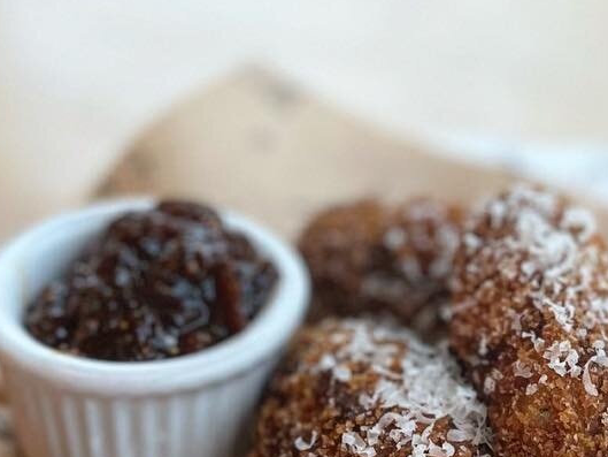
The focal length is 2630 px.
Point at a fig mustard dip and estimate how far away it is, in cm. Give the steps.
Location: (154, 287)
Endpoints: (24, 325), (261, 256)
Size in pixels = sqrt((261 - 24)**2 + (325 - 256)**2) = 247 px
Real size ~ 4.8 cm
Depth = focal length * real size / size in pixels = 2630 * 4.8 / 247 = 51.1 cm
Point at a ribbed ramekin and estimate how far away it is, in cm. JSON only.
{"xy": [129, 400], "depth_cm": 49.7}
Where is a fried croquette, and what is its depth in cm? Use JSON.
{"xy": [571, 395], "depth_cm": 47.7}
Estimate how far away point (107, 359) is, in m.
0.51
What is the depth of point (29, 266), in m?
0.53
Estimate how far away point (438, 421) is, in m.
0.48
